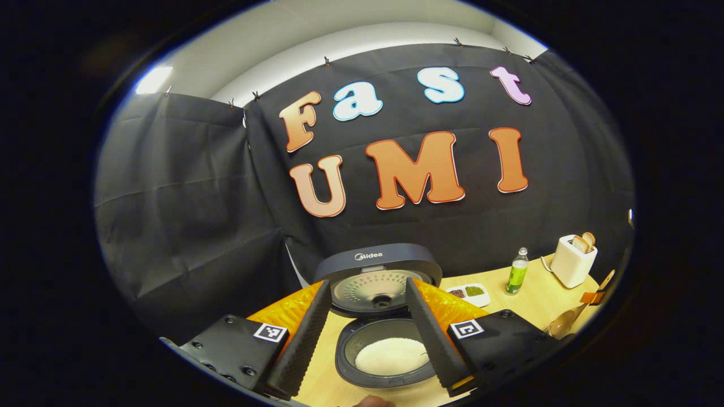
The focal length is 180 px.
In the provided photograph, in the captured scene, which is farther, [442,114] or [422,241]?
[422,241]

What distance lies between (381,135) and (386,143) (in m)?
0.048

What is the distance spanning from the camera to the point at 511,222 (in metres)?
0.553

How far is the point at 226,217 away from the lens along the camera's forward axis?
69.8cm

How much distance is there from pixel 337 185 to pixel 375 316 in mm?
630

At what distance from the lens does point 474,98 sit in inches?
19.53

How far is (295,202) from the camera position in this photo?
1006mm

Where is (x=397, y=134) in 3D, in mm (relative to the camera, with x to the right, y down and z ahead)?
(137, -307, 653)

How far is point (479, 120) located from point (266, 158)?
1.120 meters

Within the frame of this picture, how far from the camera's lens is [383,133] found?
675 millimetres

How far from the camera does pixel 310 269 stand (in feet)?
3.701

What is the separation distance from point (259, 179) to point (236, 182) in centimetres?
18.8

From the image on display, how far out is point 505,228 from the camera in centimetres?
56.7

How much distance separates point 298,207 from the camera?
1.012 metres

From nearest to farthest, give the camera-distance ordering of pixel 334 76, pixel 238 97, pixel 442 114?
pixel 442 114, pixel 334 76, pixel 238 97

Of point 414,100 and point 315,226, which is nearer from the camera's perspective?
point 414,100

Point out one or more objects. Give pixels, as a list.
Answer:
- rice [391, 356]

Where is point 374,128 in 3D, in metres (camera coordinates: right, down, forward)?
(0.047, -0.355, 0.687)
